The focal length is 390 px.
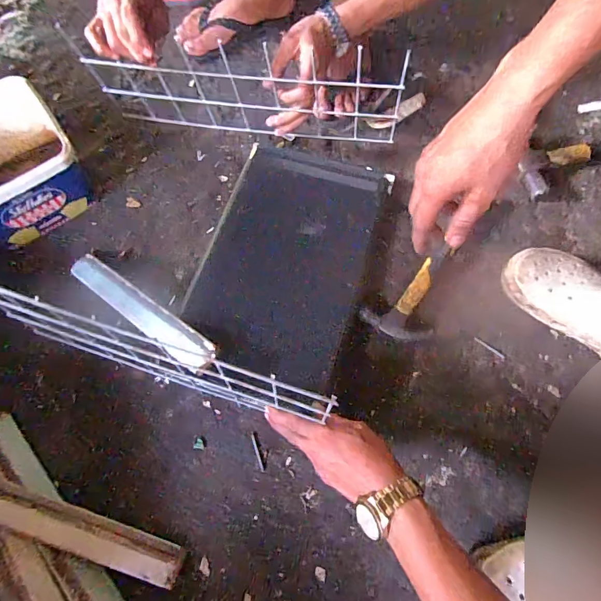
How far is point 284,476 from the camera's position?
500 millimetres

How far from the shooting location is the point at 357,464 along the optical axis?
409mm

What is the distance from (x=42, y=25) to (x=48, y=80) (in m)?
0.138

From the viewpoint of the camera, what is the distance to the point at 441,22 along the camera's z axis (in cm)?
73.7

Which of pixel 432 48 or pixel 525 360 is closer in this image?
pixel 525 360

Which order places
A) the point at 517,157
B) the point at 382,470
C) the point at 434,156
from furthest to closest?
the point at 382,470
the point at 434,156
the point at 517,157

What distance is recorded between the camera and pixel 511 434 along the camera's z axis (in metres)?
0.492

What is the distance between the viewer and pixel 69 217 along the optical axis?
24.41 inches

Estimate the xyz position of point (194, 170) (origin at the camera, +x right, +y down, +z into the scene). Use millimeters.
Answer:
(-186, -228, 691)

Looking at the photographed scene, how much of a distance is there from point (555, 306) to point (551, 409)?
5.27 inches

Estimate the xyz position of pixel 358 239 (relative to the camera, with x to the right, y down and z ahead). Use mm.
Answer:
(90, -94, 607)

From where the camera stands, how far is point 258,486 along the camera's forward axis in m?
0.492

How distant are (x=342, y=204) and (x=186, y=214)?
26.0 centimetres

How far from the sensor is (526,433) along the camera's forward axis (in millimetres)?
489

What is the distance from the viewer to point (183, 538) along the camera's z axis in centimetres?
45.4

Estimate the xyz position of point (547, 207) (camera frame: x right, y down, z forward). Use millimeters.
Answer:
(388, -146, 618)

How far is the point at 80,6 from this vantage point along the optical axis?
78.0 centimetres

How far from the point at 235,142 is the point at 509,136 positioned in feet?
1.637

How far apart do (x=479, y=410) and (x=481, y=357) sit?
0.243ft

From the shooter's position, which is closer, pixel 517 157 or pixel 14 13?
pixel 517 157

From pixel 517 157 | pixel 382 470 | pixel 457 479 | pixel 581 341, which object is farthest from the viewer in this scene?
pixel 581 341

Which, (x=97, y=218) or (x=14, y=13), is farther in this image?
(x=14, y=13)

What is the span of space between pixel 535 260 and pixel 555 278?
0.111ft
